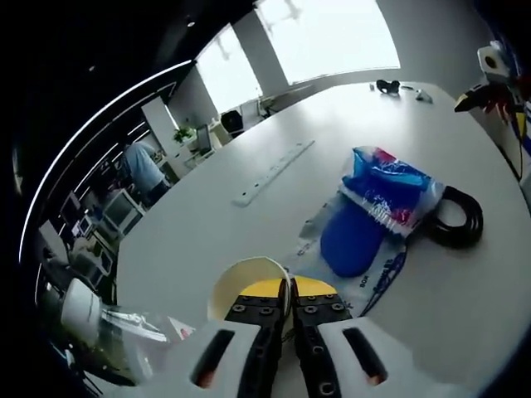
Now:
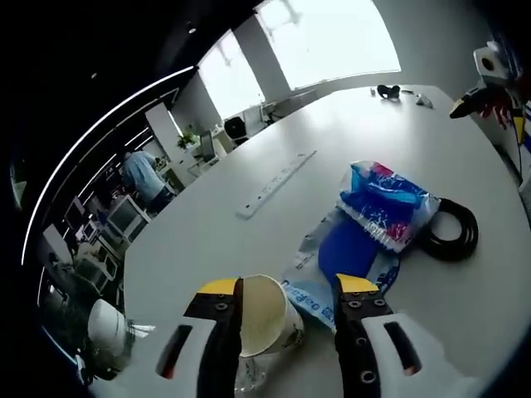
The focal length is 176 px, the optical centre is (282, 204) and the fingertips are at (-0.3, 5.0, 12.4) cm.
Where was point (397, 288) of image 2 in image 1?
[404, 275]
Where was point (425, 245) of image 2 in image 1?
[431, 232]
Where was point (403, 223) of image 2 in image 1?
[409, 208]
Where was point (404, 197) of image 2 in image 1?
[410, 180]
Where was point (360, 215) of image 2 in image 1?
[363, 200]
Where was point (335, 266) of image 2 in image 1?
[338, 253]
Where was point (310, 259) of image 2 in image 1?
[312, 246]
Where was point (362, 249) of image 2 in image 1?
[366, 234]
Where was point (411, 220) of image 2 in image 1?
[417, 205]
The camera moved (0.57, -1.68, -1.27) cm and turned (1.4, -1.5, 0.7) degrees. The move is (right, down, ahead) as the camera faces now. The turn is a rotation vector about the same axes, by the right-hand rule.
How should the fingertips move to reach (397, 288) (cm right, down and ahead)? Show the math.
Match in image 1: (404, 275)
Lens distortion: too large to triangulate
Depth: about 15.0 cm
Right of the camera: about 12.9 cm
Down from the camera: about 9.6 cm
From the fingertips = (right, down, depth) - fingertips = (12.9, 9.6, 15.0) - (-0.3, 5.0, 12.4) = (13.2, 4.6, 2.6) cm
Between the fingers? no
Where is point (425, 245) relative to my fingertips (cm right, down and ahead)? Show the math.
Match in image 1: (431, 232)
Lens distortion: too large to triangulate
Depth: about 16.1 cm
Right of the camera: about 17.8 cm
Down from the camera: about 5.1 cm
From the fingertips = (right, down, depth) - fingertips = (17.8, 5.1, 16.1) - (-0.3, 5.0, 12.4) = (18.1, 0.1, 3.7) cm
Between the fingers? no
